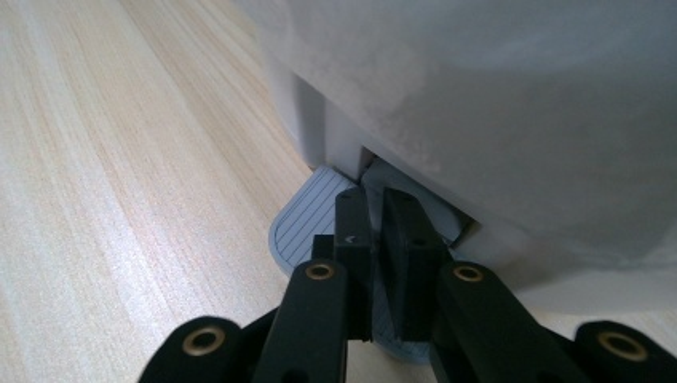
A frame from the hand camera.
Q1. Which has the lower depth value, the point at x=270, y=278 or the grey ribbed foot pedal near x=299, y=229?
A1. the grey ribbed foot pedal near x=299, y=229

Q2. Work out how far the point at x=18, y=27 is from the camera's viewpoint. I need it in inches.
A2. 6.3 in

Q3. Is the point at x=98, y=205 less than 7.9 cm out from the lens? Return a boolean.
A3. false

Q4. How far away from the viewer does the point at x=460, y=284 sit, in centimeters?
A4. 6.3 cm

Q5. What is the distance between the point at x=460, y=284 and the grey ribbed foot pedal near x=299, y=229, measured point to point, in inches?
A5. 1.8 in

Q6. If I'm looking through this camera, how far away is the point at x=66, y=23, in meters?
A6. 0.164 m

